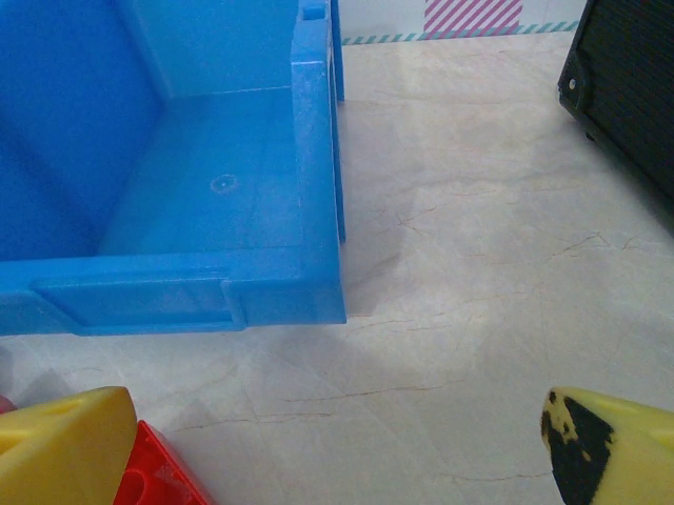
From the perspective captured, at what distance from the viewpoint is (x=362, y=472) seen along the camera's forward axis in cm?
14.9

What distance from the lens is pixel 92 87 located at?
9.05 inches

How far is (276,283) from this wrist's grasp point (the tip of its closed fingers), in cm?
5.7

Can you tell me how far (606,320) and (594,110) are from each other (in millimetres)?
126

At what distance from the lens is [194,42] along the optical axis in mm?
294

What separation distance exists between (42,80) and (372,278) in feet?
0.600

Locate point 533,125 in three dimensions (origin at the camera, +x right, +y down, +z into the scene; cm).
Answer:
(13.3, -8.5, 27.1)

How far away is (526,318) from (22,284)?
201 millimetres

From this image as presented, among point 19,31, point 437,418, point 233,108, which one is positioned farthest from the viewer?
point 233,108

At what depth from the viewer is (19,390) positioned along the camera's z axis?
7.14 inches

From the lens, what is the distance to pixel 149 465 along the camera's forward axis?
15.3 cm

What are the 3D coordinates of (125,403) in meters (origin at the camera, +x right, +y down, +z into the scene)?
(-0.045, 0.033, 0.090)

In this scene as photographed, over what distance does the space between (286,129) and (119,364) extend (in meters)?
0.178

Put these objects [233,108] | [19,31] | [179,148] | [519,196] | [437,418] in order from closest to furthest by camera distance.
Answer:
[437,418] < [19,31] < [519,196] < [179,148] < [233,108]

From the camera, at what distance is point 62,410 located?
0.258 feet

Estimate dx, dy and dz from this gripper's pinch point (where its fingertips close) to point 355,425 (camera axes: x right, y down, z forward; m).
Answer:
(0.008, 0.031, 0.067)

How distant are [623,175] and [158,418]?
26.9cm

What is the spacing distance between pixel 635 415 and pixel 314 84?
0.108 meters

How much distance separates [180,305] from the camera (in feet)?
0.502

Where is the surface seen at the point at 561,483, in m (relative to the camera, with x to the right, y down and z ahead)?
(0.049, 0.049, 0.087)

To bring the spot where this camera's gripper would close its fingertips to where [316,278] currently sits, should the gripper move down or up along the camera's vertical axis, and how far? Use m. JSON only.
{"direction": "up", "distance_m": 0.027}

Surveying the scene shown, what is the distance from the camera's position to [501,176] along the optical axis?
24.2 centimetres

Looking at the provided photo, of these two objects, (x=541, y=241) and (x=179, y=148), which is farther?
(x=179, y=148)

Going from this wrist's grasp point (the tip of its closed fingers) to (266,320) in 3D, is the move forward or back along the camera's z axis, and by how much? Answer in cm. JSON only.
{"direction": "forward", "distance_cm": 6.7}

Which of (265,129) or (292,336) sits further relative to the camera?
(265,129)

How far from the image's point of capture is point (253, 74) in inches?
12.20

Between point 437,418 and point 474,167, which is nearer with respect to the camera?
point 437,418
